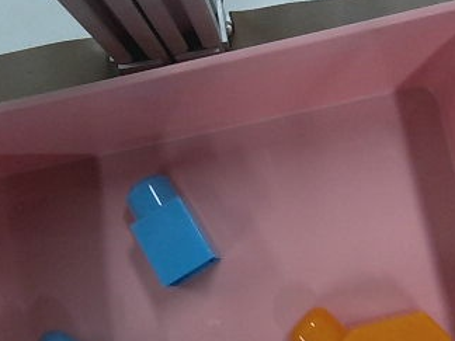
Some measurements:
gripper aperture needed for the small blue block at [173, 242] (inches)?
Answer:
about 1.3 inches
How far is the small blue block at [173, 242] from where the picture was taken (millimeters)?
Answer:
about 345 millimeters
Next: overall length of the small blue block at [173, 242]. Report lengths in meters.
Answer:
about 0.058 meters
